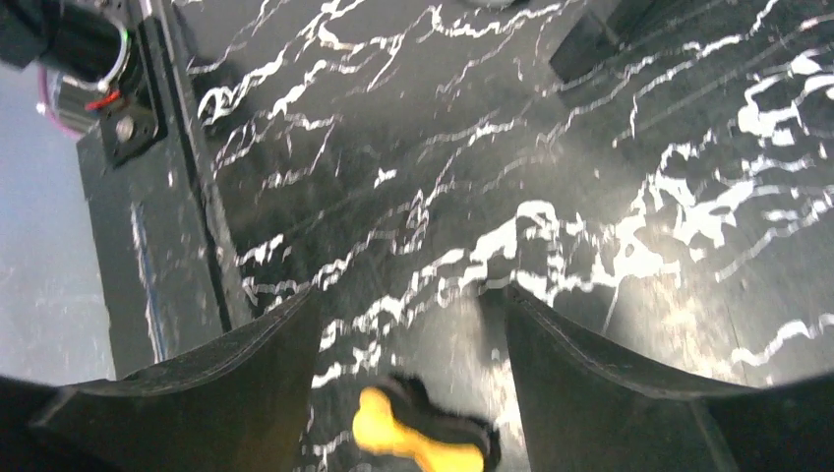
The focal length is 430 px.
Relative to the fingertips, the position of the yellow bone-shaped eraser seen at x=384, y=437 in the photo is lower.
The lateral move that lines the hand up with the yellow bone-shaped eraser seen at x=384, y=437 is 1cm left.
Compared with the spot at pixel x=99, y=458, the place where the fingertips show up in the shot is higher.
